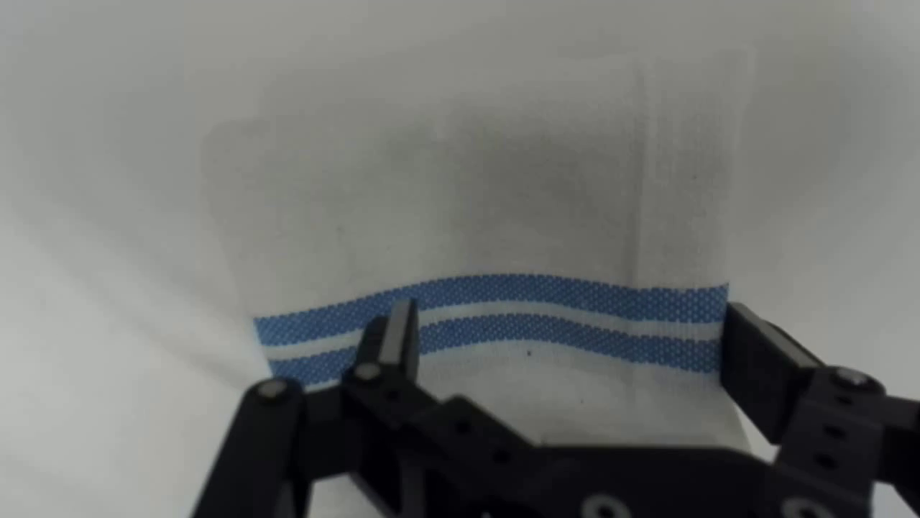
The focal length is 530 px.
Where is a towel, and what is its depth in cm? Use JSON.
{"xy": [497, 188], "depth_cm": 17.5}
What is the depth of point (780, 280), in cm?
19.7
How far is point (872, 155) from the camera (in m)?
0.183
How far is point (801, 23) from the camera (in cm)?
16.7
